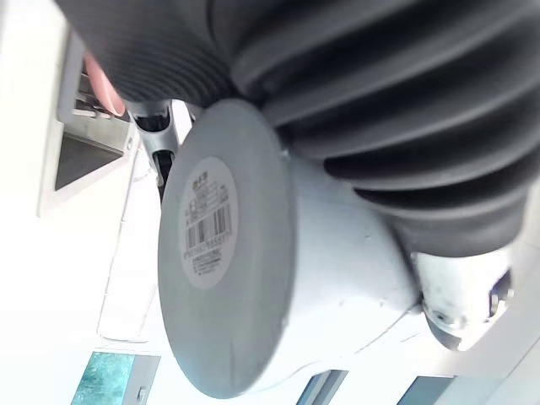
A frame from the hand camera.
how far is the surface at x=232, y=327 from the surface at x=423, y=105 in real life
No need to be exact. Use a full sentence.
The vector from the surface at x=423, y=105 to the surface at x=232, y=327 has a length of 3 inches.
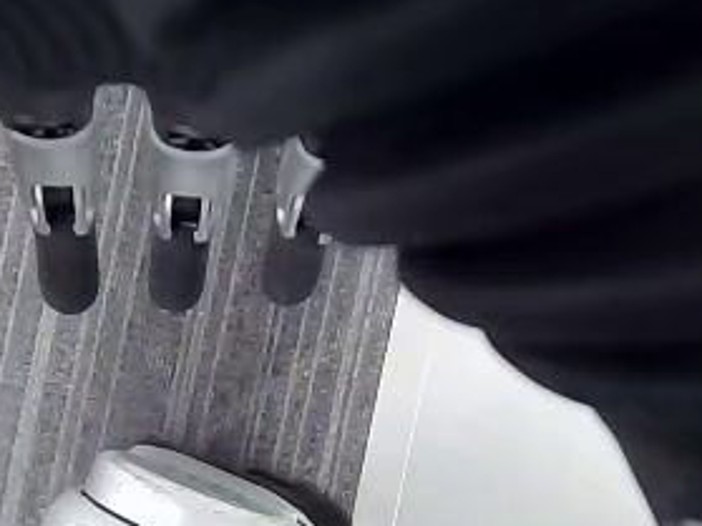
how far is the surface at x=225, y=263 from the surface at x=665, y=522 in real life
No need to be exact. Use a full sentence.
The vector from the surface at x=665, y=522 to the surface at x=225, y=263 has a length of 21 inches.
